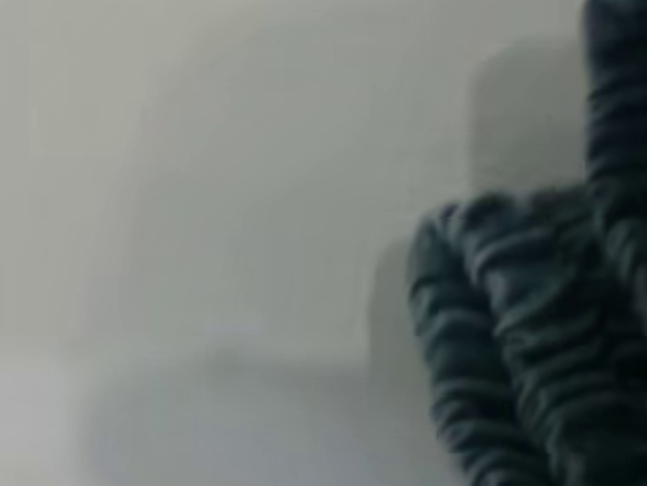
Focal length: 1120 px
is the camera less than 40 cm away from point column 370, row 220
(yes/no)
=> Yes
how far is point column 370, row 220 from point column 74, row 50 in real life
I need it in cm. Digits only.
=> 6.7
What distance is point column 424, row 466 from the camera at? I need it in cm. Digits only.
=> 20.8
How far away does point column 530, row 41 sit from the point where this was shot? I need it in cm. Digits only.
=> 23.2
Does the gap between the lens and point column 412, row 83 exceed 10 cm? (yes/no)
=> Yes
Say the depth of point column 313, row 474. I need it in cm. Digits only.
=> 20.8
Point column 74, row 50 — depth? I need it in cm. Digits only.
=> 22.8
